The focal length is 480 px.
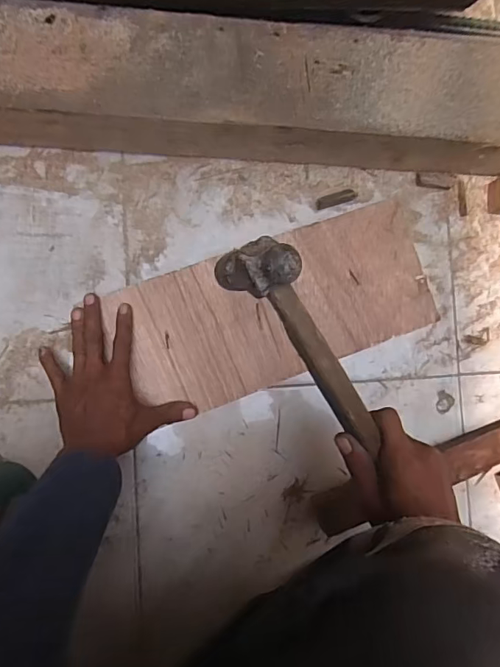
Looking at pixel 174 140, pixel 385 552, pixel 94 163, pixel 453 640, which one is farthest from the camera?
pixel 94 163

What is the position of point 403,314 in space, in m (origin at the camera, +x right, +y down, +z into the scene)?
(0.184, -0.023, 0.578)

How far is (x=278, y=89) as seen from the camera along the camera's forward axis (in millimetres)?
508

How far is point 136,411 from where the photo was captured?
49.4cm

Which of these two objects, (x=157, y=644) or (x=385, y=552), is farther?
(x=157, y=644)

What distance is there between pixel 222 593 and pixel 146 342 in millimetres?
299

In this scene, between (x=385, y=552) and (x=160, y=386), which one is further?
(x=160, y=386)

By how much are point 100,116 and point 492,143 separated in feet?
1.385

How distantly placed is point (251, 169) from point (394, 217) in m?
0.183

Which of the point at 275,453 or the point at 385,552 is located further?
the point at 275,453

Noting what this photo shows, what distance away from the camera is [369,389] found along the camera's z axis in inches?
23.03

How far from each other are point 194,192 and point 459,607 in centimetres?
48.3

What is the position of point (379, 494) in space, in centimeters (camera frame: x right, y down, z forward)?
(10.3, 12.8, 38.3)

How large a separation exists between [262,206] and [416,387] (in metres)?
0.290

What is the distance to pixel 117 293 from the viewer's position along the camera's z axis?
54.0cm

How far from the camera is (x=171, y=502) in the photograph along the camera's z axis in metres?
0.550

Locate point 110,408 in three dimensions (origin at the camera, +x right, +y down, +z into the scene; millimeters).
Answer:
(-140, 75, 480)

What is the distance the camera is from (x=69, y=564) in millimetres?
344

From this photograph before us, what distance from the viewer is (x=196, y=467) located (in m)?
0.556

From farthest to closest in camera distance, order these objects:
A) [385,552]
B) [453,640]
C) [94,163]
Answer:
[94,163] > [385,552] > [453,640]

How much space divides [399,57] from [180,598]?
25.62 inches

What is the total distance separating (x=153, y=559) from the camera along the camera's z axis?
54.3cm

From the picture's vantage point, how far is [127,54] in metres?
0.488
